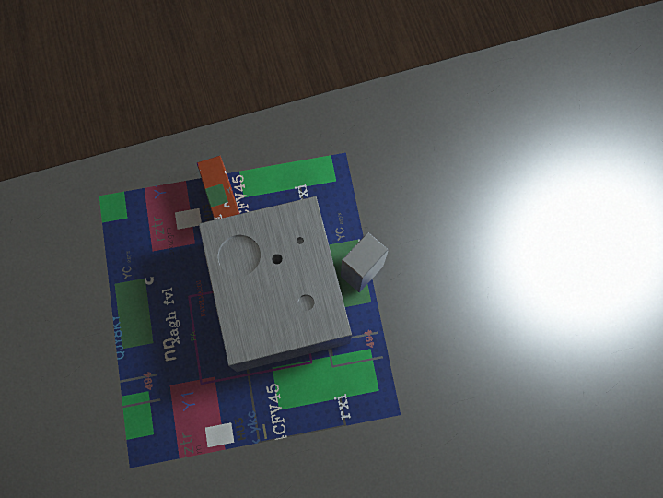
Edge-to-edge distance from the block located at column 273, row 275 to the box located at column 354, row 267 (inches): 0.3
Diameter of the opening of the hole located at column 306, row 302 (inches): 0.5
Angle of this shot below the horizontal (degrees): 75
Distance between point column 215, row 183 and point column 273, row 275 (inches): 4.2
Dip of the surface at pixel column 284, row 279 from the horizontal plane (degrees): 0
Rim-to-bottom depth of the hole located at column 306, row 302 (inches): 0.2
